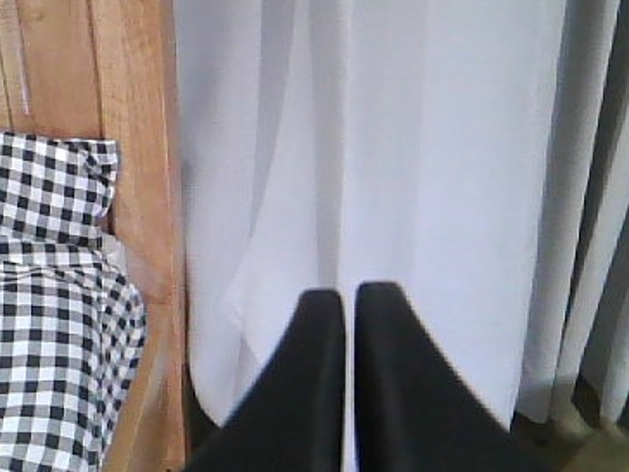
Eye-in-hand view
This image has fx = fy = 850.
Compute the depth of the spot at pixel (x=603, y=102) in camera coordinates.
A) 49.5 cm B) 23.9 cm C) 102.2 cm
C) 102.2 cm
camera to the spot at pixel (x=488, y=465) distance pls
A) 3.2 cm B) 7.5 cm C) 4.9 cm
B) 7.5 cm
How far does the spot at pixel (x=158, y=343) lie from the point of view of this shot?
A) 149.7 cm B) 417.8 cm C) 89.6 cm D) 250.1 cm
C) 89.6 cm
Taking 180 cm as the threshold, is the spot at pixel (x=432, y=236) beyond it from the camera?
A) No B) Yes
A) No
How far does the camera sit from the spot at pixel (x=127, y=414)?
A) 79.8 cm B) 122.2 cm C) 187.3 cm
A) 79.8 cm
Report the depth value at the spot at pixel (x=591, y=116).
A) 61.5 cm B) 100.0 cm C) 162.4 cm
B) 100.0 cm
